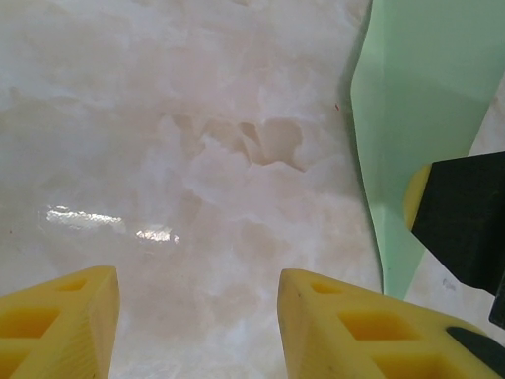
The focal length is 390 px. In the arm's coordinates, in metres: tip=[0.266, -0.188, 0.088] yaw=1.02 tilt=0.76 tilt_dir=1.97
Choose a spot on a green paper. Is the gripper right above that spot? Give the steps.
Green paper: pixel (418, 92)
Spot straight below the gripper: (108, 250)
Error right in the picture ≈ 0.189 m
Error up in the picture ≈ 0.090 m
Picture right, in the arm's axes = (cos(yaw), sin(yaw)) = (cos(1.02), sin(1.02)) = (0.523, 0.852)
Picture up, in the arm's axes = (-sin(yaw), cos(yaw)) = (-0.852, 0.523)
Move = error right · picture right + error up · picture up = 0.189 · (0.523, 0.852) + 0.090 · (-0.852, 0.523) = (0.022, 0.208) m
New position = tip + move = (0.266, -0.188) + (0.022, 0.208) = (0.288, 0.020) m
Distance to move = √(0.022² + 0.208²) = 0.209 m
Lined up (within 0.02 m)? 0.209 ≥ 0.02, so no
